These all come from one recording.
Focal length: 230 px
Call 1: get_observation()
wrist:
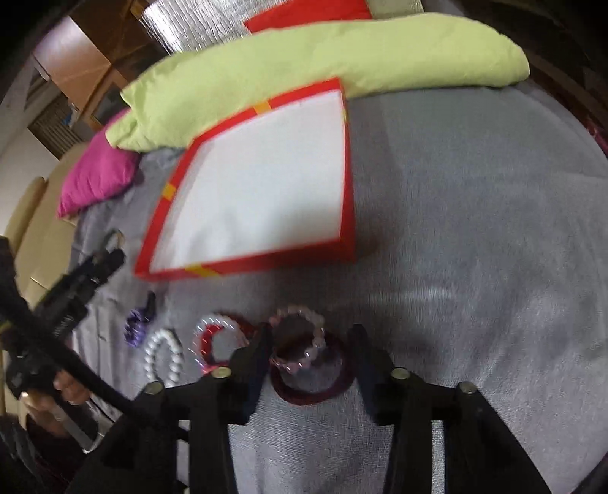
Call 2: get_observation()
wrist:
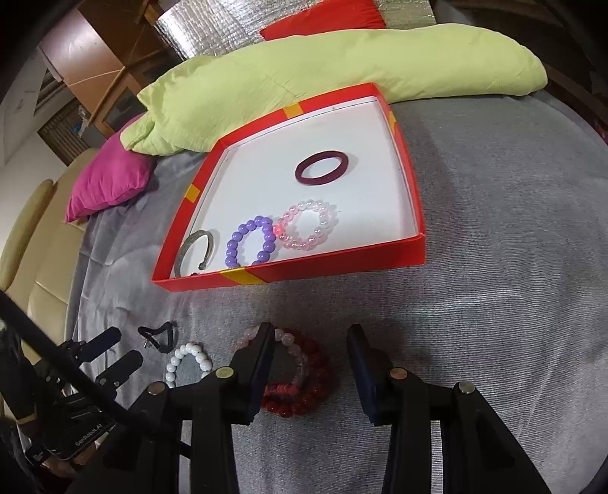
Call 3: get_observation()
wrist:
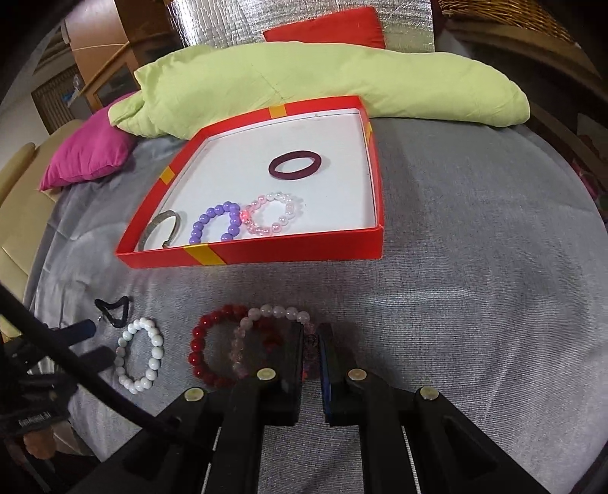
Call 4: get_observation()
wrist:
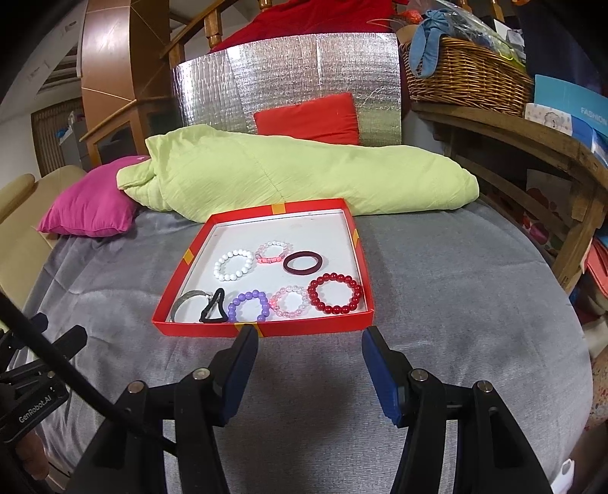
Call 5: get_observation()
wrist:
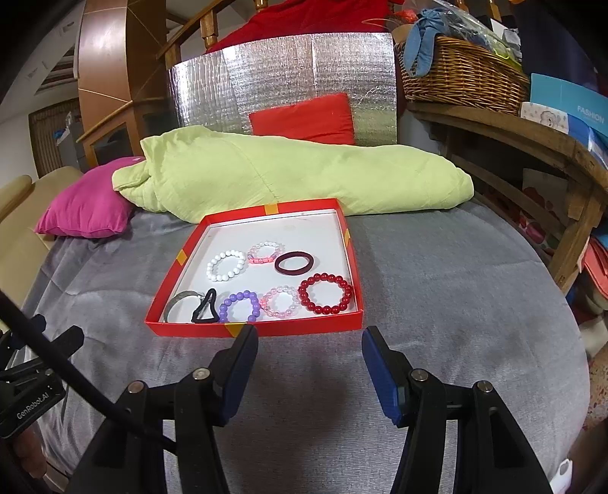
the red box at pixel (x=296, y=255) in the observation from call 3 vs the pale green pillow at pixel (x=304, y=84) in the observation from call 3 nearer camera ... red box
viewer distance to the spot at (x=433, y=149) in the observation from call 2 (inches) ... 7.0
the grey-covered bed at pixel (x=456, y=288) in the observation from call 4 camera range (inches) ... 10.5
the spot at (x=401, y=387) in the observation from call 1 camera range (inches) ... 2.8
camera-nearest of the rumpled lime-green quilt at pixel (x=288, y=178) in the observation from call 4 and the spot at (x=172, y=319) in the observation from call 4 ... spot at (x=172, y=319) in the observation from call 4
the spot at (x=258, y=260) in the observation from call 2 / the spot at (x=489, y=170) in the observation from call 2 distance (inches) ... 8.6
